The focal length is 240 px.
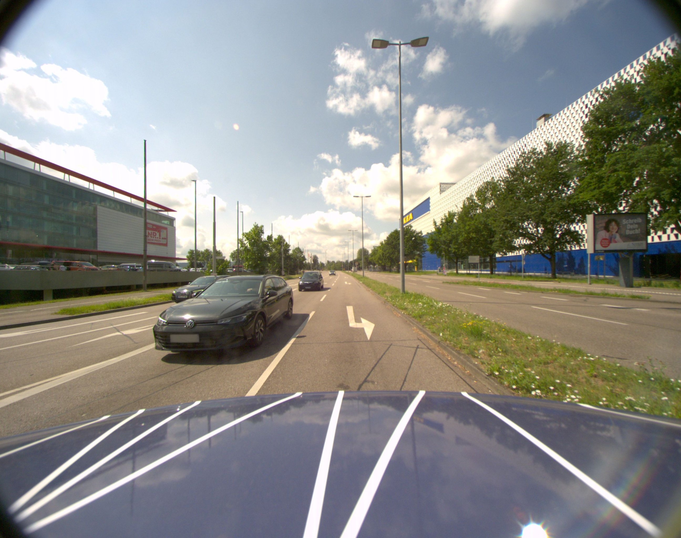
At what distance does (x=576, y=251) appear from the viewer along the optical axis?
39639 millimetres

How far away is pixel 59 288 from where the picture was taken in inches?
650

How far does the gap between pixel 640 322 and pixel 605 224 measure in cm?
1471

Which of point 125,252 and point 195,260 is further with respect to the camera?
point 125,252

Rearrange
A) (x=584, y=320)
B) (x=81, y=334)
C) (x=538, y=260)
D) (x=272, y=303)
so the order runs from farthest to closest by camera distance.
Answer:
(x=538, y=260)
(x=584, y=320)
(x=81, y=334)
(x=272, y=303)

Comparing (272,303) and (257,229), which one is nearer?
(272,303)

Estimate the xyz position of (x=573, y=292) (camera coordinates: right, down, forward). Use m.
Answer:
(15.64, 1.38, 16.12)

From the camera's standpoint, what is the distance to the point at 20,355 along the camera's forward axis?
17.4 feet

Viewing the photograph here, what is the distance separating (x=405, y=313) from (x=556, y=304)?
28.8ft

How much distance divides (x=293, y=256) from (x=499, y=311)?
6743 cm

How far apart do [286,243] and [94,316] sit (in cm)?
5132

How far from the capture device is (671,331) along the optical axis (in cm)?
623

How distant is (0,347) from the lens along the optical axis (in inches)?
235

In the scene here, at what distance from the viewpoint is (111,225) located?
76.5 m

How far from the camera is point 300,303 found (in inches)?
485

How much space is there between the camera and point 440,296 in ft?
48.1

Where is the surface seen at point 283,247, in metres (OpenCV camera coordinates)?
(-15.03, -6.08, 61.39)

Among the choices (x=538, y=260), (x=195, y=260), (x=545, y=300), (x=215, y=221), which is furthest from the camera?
(x=538, y=260)

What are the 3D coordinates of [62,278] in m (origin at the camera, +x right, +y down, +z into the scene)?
(-19.49, 0.47, 16.68)

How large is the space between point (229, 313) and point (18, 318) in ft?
36.2

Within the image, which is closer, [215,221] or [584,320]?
[584,320]

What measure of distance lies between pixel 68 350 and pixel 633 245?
2989 cm

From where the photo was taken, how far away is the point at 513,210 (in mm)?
32079
